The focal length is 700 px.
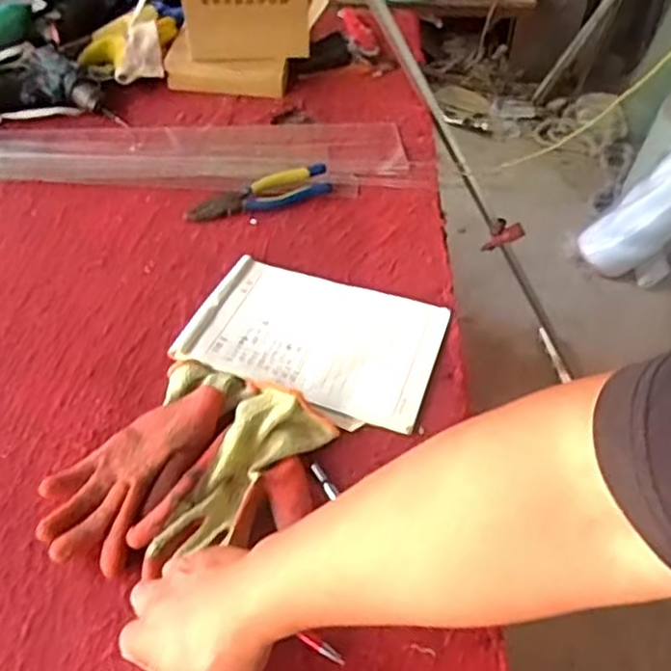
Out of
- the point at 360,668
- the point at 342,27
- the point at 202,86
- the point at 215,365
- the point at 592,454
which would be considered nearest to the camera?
the point at 592,454

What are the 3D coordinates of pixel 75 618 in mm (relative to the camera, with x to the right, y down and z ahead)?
(-211, 230, 569)

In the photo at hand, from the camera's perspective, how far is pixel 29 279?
0.855 metres

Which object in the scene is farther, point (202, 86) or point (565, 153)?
point (565, 153)

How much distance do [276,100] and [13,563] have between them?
0.802 m

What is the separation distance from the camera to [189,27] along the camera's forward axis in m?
1.087

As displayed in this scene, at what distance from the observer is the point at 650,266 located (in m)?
2.124

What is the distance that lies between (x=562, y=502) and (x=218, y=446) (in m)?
0.404

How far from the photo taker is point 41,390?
0.736 meters

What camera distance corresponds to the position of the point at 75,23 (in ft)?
4.052

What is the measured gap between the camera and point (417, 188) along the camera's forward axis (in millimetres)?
965

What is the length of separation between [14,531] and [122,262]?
36.4cm

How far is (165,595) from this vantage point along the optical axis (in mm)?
492

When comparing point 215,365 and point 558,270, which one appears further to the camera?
point 558,270

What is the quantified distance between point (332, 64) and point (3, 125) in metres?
0.529

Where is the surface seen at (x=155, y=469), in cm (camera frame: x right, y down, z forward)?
(-15.8, 11.8, 61.3)

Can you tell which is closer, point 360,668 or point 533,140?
point 360,668

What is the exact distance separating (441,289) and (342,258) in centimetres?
12.6

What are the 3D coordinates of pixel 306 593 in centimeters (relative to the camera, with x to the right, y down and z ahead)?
(-1.7, 14.6, 39.7)

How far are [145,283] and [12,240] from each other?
0.204 metres

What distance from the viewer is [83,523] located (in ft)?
1.954

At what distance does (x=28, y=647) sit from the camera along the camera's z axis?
55.4 centimetres

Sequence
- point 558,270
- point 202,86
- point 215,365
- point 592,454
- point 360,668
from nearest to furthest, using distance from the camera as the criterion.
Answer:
point 592,454
point 360,668
point 215,365
point 202,86
point 558,270
